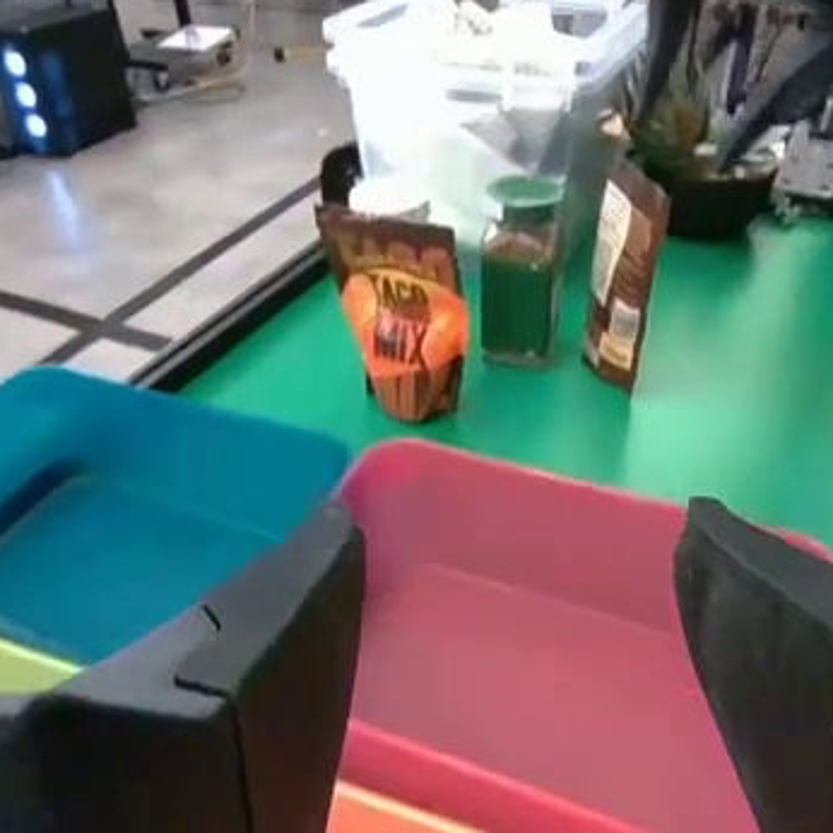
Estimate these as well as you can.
> Of the dark green jar and the reddish-brown packet at pixel (393, 256), how many sit further left in the photo than the reddish-brown packet at pixel (393, 256): one or none?
none
> Reading the scene right to left like a line of text, which comes first, the dark green jar or the reddish-brown packet at pixel (393, 256)?
the dark green jar
